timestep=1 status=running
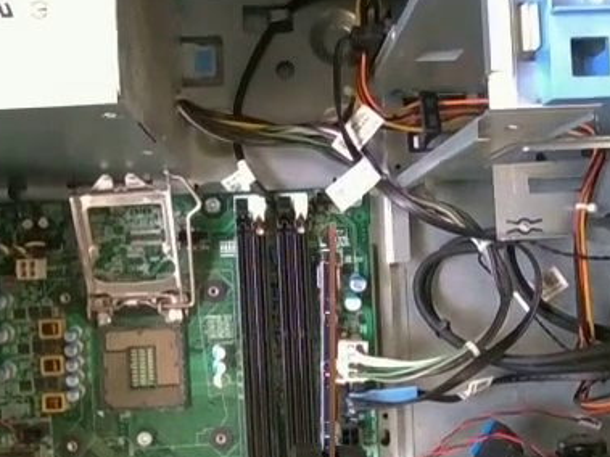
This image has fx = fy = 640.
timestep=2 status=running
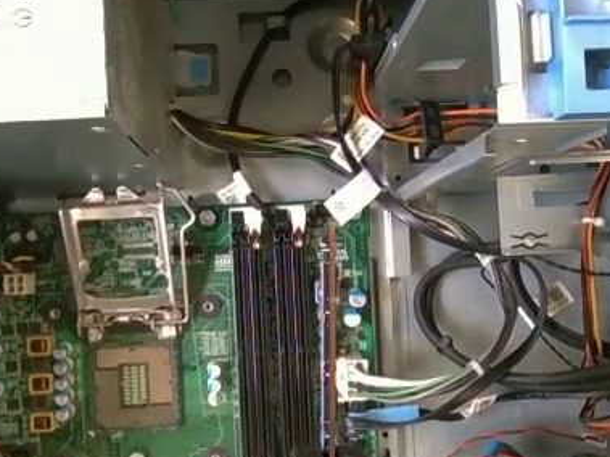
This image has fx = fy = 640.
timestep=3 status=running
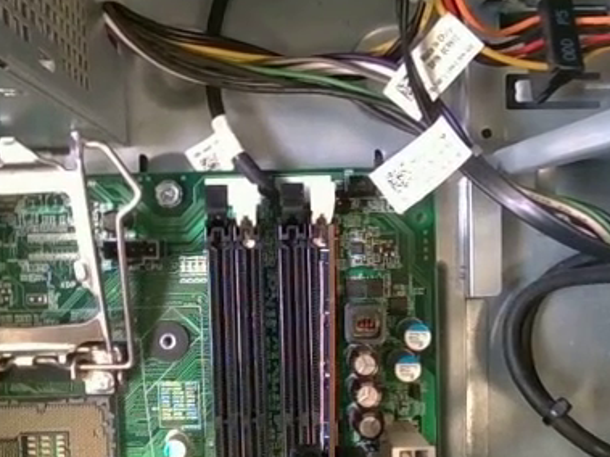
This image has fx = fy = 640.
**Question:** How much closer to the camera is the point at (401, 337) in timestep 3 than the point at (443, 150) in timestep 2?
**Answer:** 143 millimetres

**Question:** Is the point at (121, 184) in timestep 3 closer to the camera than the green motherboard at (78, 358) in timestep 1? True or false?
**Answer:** True

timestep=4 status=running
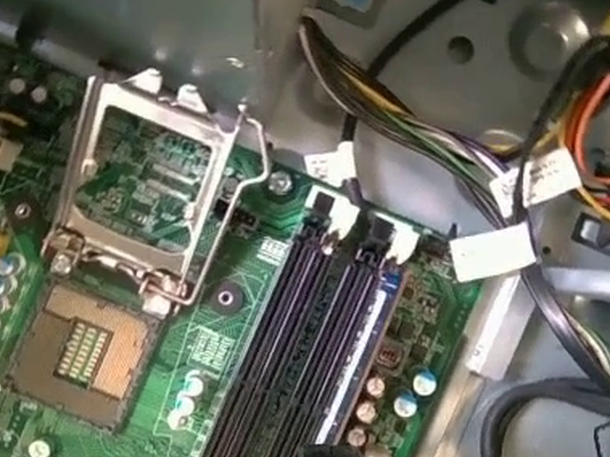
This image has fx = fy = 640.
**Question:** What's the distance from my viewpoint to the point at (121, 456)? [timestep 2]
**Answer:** 303 millimetres

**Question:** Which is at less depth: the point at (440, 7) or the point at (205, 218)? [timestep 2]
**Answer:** The point at (440, 7)

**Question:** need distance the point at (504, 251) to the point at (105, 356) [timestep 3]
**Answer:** 127 millimetres

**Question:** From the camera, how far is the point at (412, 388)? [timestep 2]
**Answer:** 265 millimetres

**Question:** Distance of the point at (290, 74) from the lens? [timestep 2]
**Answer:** 332 millimetres

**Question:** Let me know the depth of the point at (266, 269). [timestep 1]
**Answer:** 318 millimetres

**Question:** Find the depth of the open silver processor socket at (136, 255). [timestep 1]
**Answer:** 320 millimetres

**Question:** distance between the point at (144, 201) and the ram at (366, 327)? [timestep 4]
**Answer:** 86 millimetres

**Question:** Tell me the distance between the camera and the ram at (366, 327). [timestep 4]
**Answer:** 199 millimetres

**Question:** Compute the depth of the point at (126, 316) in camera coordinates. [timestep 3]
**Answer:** 177 millimetres

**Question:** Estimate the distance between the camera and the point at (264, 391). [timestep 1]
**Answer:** 314 millimetres

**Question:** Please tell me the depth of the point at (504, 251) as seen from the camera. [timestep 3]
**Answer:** 204 millimetres

